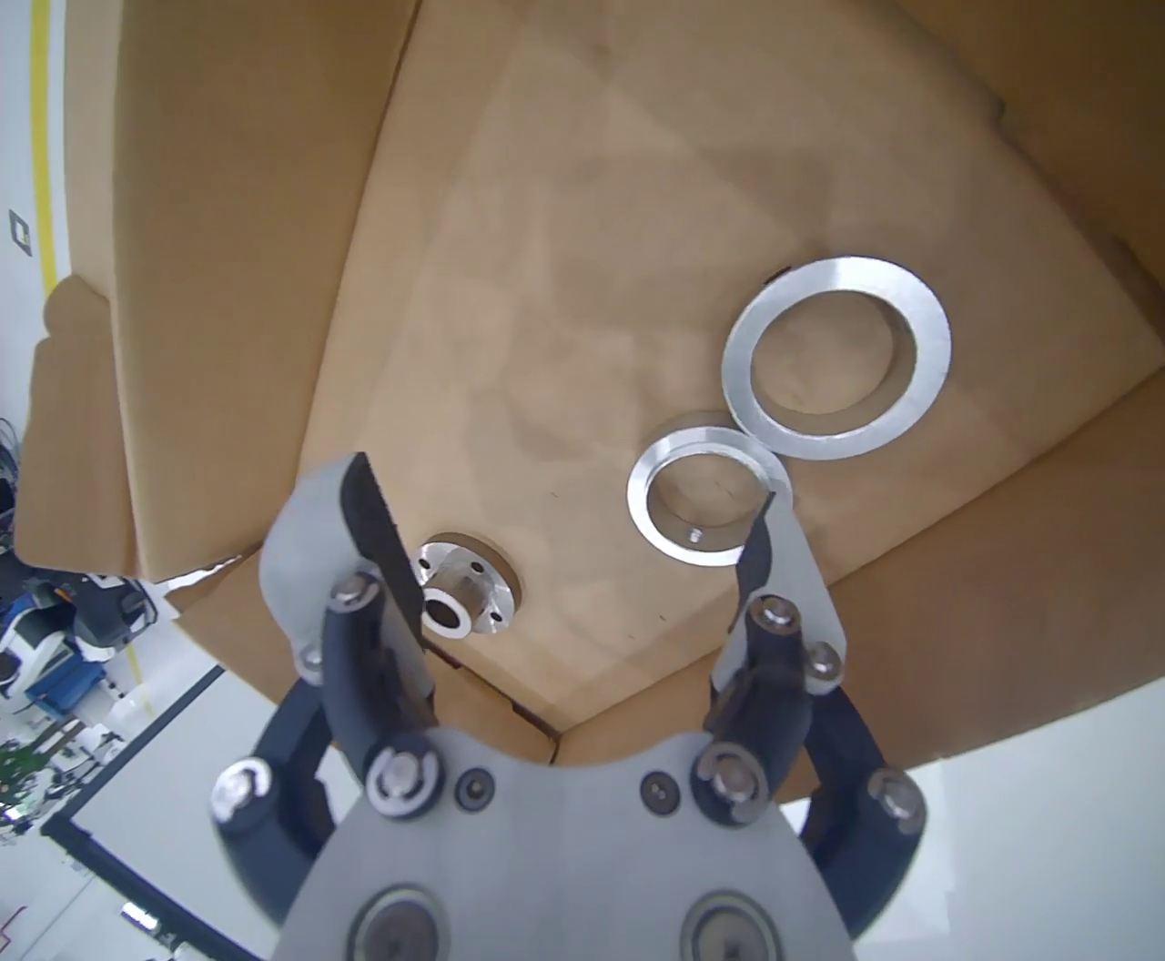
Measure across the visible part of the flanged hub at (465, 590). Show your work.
Actual size ≈ 4.0 cm
Edges: (465, 546), (465, 637)
Size in pixels = 637 - 546 = 91 px
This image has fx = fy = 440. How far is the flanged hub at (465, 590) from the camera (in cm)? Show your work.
Depth = focal length · actual size / size in pixels = 440 · 4.0 / 91 = 19.3 cm
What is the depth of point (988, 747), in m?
0.16
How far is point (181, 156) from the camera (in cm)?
9.2
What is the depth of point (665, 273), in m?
0.12
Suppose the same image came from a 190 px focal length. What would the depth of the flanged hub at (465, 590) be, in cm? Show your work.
Depth = focal length · actual size / size in pixels = 190 · 4.0 / 91 = 8.4 cm
